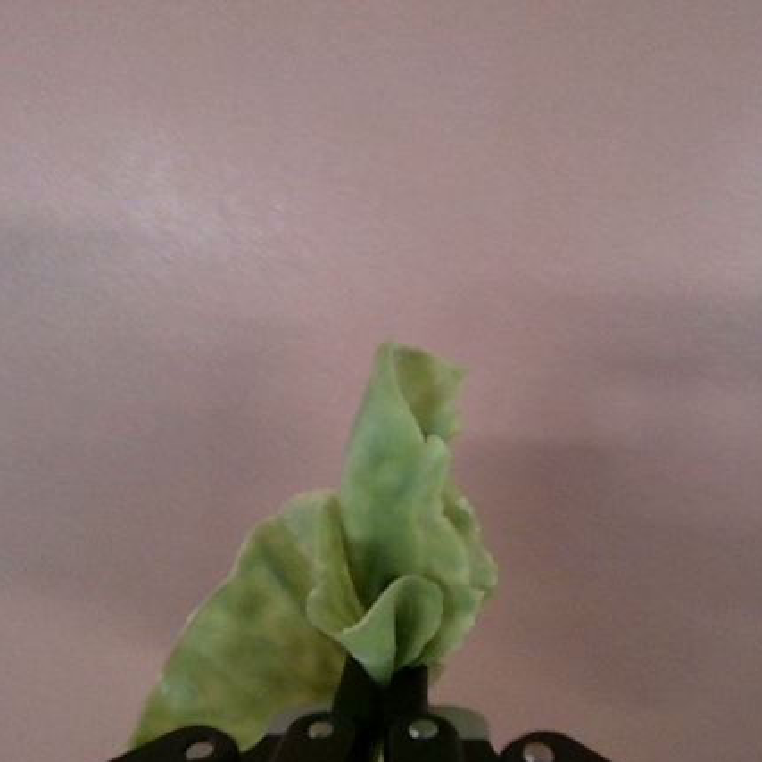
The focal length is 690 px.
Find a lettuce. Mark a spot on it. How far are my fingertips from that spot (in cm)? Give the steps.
Where the fingertips would meet: pixel (388, 697), depth ~ 16.4 cm
Lettuce: pixel (382, 536), depth ~ 14.4 cm
Forward = object depth - fingertip depth = 14.4 - 16.4 = -2.0 cm
Right of the fingertips ~ 0.0 cm
Down from the fingertips ~ -4.2 cm
Total distance = sqrt(forward**2 + right**2 + down**2) = sqrt((-2.0)**2 + 0.0**2 + (-4.2)**2) = 4.7 cm
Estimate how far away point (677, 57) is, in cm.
23.3
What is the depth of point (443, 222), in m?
0.25
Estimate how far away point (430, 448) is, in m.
0.14
